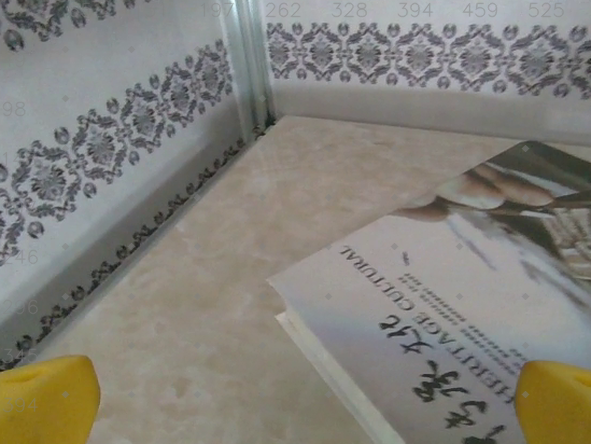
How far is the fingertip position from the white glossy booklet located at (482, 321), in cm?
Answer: Roughly 17.3cm
